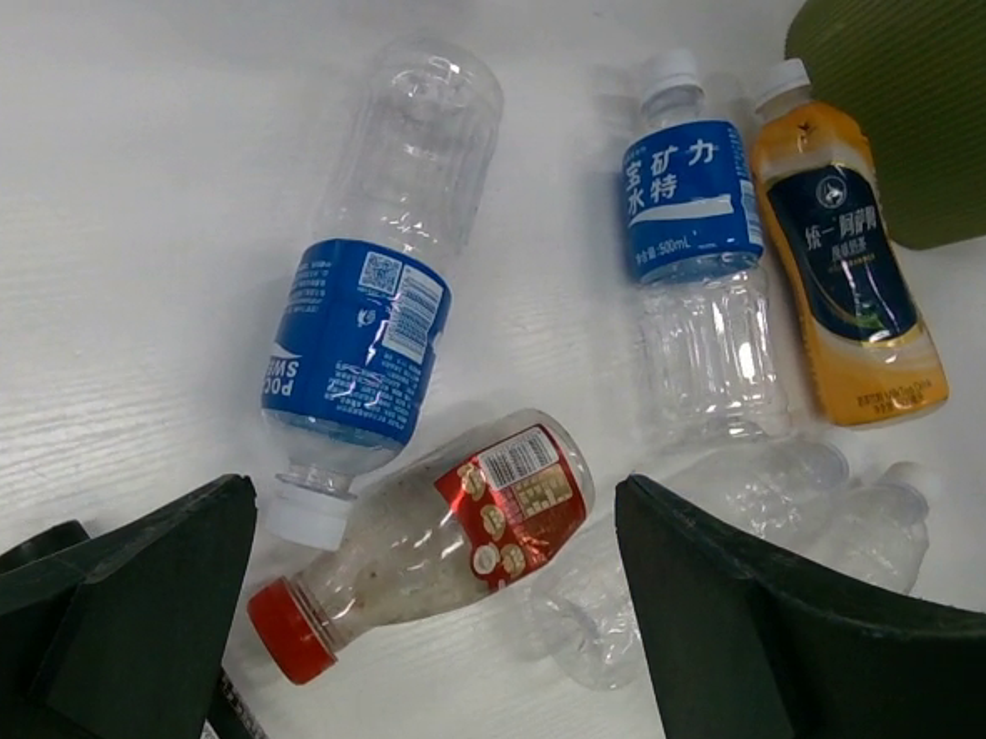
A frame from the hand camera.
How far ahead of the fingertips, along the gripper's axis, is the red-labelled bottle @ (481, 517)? ~5.0 centimetres
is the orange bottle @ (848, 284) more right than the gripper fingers yes
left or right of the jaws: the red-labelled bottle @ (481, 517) right
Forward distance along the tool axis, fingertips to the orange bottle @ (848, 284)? ~20.0 centimetres
